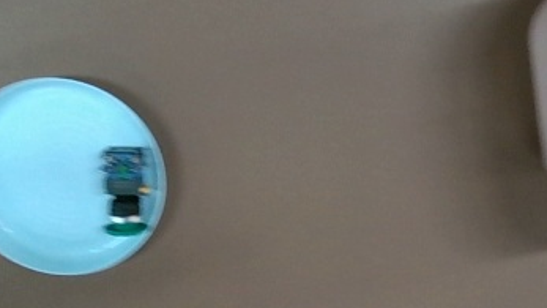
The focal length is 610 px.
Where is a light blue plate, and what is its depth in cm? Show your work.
Location: (29, 179)
Edge pixels: (59, 79), (59, 274)
Size in pixels = 274 - 79 = 195 px
True size ≈ 18.0 cm
Depth = focal length * true size / size in pixels = 610 * 18.0 / 195 = 56.3 cm
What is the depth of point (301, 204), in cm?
58.7
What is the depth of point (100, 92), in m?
0.536
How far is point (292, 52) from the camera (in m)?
0.552
